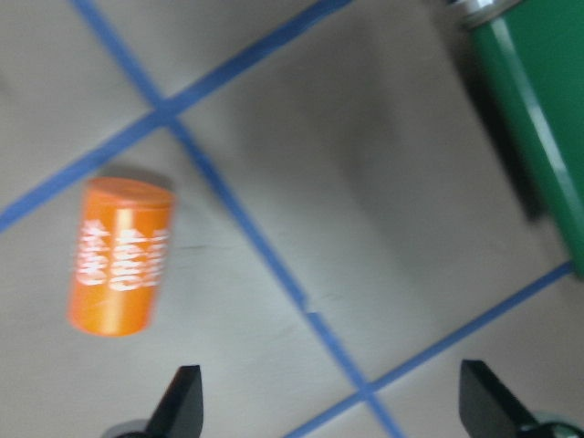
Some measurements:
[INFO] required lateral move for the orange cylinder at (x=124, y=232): left
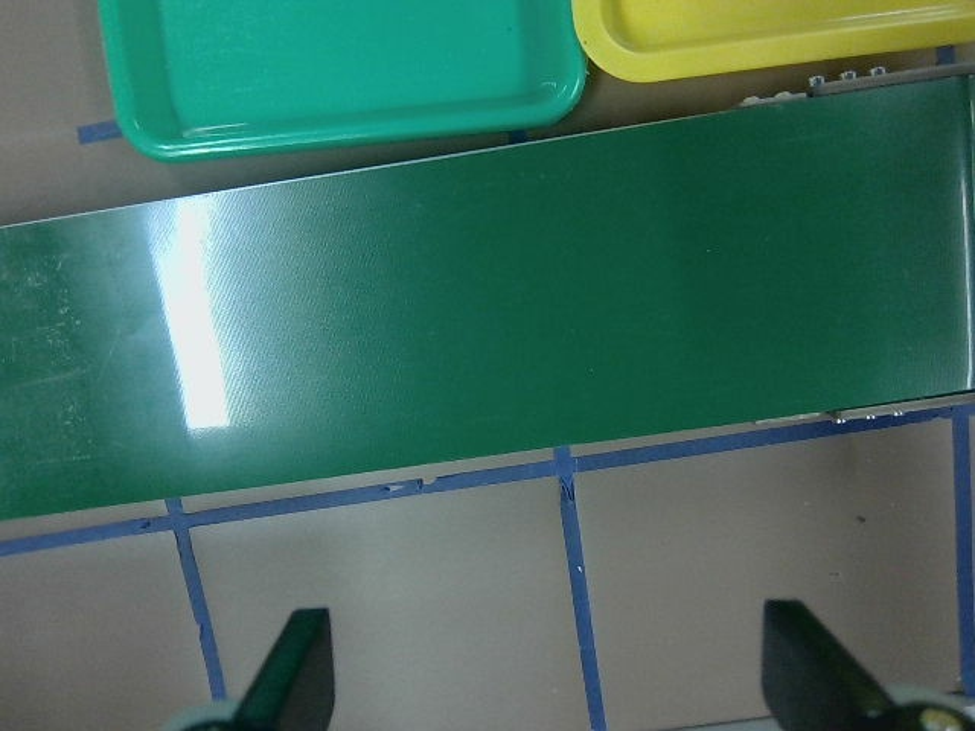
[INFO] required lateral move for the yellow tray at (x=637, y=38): right
